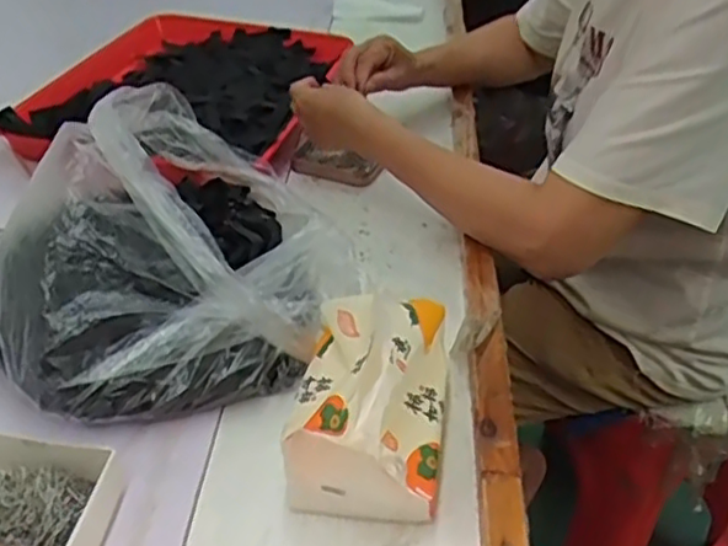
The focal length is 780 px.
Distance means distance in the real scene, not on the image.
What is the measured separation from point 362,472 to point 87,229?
250 mm

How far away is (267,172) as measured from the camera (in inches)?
27.76

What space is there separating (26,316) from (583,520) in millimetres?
715

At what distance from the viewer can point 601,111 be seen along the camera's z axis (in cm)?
60.3

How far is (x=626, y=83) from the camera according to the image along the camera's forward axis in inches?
22.87

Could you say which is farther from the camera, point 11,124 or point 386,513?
point 11,124

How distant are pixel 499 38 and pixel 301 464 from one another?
716mm

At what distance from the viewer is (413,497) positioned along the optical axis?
1.495ft

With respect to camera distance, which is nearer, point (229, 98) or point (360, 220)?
point (360, 220)

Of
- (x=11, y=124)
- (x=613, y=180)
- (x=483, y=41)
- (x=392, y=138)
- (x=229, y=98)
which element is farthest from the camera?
(x=483, y=41)

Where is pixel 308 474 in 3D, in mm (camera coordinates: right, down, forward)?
(-33, 119, 459)

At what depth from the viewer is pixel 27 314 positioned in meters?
0.51

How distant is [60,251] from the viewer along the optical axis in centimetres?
51.5

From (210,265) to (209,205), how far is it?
0.367ft

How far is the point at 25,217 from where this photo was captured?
561mm

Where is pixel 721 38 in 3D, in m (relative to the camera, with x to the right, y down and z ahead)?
(0.233, -0.153, 0.512)

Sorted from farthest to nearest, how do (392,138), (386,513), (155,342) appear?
(392,138) > (155,342) > (386,513)

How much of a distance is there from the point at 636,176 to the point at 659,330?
0.24 metres

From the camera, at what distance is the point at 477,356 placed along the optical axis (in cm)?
56.0

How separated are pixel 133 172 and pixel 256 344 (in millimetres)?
153

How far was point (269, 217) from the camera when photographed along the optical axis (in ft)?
2.21

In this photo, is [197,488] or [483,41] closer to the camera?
[197,488]

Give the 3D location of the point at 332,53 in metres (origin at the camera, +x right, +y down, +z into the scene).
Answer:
(-0.041, -0.289, 1.024)
